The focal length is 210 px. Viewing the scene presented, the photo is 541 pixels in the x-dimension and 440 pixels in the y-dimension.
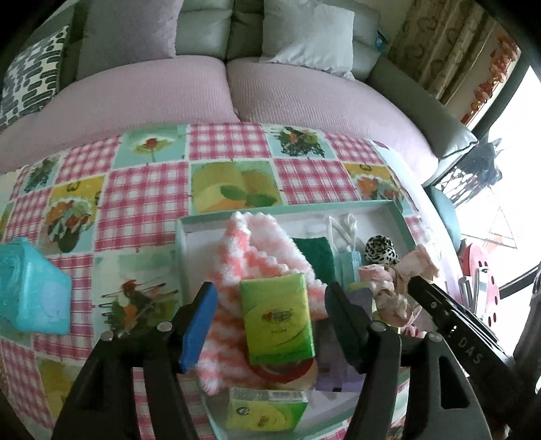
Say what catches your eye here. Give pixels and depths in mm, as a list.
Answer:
- pink-and-white towel (260, 247): 169 mm
- sofa (203, 91): 384 mm
- mint-rimmed tray (394, 212): 272 mm

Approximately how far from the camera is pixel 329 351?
6.65 inches

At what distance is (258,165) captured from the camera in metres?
0.288

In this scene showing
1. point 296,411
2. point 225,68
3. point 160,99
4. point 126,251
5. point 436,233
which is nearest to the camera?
point 296,411

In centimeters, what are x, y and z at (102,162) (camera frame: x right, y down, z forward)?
(-25.7, -10.8, 22.8)

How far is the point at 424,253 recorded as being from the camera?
172 mm

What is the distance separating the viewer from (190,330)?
3.00 inches

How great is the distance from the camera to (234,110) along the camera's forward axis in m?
0.416

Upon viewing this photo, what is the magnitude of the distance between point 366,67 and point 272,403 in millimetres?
1258

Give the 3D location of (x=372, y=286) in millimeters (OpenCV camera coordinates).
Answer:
(87, 45, 155)

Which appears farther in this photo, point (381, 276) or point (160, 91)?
point (160, 91)

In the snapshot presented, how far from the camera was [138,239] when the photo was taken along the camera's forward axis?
19.9cm

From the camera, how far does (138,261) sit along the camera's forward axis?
189 millimetres

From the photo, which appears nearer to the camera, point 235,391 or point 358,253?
point 235,391

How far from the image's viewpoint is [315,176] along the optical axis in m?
0.303

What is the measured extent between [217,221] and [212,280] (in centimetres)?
7.8

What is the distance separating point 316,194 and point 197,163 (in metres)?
0.174

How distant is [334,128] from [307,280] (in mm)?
399
